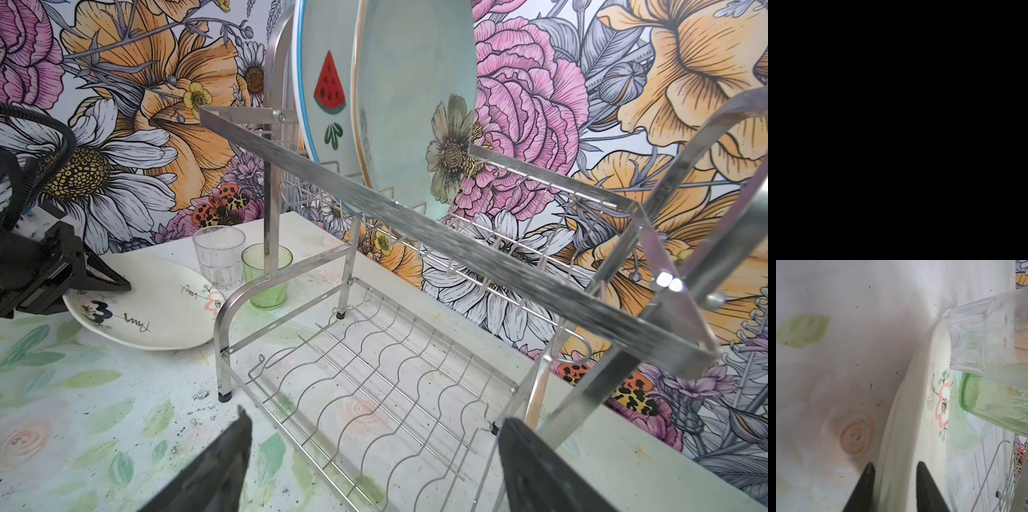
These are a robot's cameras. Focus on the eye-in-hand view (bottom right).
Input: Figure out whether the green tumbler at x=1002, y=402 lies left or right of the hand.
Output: right
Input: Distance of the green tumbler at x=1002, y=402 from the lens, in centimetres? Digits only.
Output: 19.8
